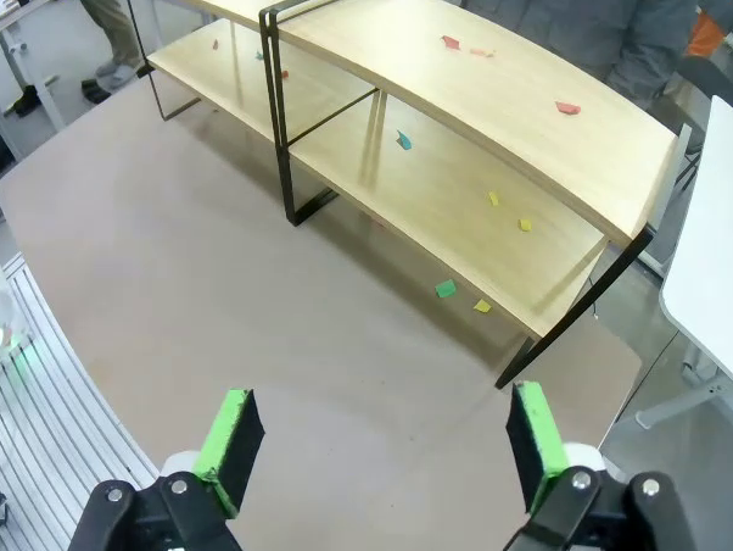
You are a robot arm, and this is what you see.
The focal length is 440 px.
Would pixel x=28, y=98 be farther from the viewpoint than pixel x=496, y=467? Write 1 for yes and 0 for no.
1
From the camera's point of view, is pixel x=557, y=110 or pixel x=251, y=82 farther away?
pixel x=251, y=82
How much is the distance from pixel x=557, y=110 to pixel x=263, y=92?
43.8 centimetres
If I'm looking through this camera, how far away is pixel x=171, y=489?
8.7 centimetres
What's the camera depth reading for pixel x=263, y=92?
61.7 centimetres
